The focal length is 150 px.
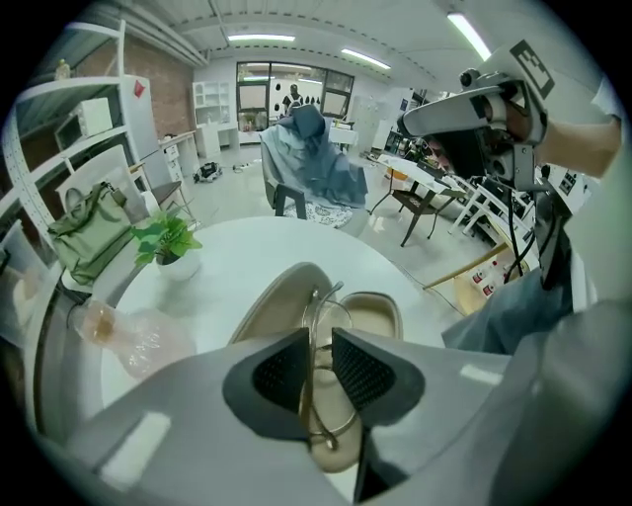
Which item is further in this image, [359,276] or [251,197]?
[251,197]

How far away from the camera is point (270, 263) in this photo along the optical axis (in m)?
0.214

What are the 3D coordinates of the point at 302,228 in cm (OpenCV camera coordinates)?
(-2.8, -4.8, 27.2)

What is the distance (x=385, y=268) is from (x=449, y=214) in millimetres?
2845

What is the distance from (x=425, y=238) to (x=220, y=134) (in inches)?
190.89

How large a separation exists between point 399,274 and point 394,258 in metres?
1.130

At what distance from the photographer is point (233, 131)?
2811mm

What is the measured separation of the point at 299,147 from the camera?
0.601 m

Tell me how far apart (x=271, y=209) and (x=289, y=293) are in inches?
58.15

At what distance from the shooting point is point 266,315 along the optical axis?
0.371 ft

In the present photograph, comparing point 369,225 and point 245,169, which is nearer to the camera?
point 369,225

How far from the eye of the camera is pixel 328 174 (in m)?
0.699

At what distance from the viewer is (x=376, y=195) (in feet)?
6.594

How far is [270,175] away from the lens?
509 millimetres

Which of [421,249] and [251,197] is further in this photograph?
[251,197]

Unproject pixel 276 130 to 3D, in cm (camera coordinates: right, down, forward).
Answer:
(-18.3, -55.8, 54.7)

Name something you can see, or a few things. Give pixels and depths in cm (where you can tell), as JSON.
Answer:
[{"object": "crumpled clear bottle", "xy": [129, 336]}, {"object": "case", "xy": [279, 296], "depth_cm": 12.5}]

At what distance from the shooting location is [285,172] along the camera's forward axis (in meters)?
0.648
